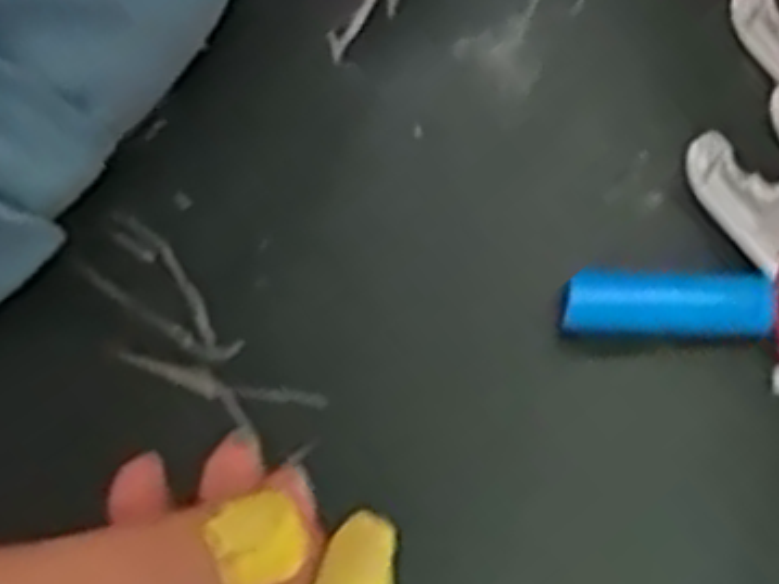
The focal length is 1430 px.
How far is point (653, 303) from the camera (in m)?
0.34
